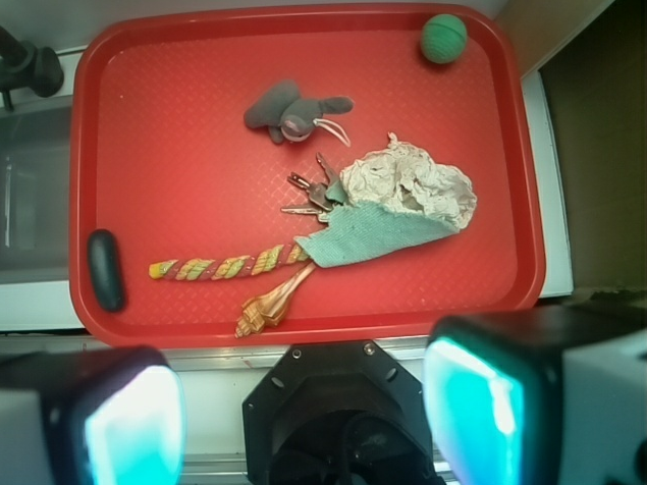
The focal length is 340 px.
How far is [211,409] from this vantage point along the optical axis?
28.3cm

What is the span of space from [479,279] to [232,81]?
0.29 m

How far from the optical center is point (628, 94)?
24.6cm

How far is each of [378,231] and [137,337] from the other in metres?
0.22

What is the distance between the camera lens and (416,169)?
292 mm

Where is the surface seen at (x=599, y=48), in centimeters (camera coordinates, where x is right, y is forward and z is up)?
(23.5, 26.3, 16.4)

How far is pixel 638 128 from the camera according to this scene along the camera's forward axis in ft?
0.80

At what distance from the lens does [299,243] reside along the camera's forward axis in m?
0.29

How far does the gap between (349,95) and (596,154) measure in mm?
228

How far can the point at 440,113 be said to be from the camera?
1.054ft

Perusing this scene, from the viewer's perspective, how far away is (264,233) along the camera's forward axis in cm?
30.0

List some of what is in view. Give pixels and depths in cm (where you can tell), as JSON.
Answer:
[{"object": "pickle", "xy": [105, 269], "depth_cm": 27.0}, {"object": "rope", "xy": [226, 267]}, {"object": "crumpled paper", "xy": [415, 185], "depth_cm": 29.3}, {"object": "shell", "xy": [270, 307], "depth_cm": 27.6}, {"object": "cloth", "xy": [369, 235], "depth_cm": 28.8}, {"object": "ball", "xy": [444, 37], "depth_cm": 30.0}]

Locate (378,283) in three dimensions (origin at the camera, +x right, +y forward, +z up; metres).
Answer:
(0.049, 0.301, -0.037)

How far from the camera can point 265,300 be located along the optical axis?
278 mm

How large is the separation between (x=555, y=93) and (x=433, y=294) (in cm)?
23.7
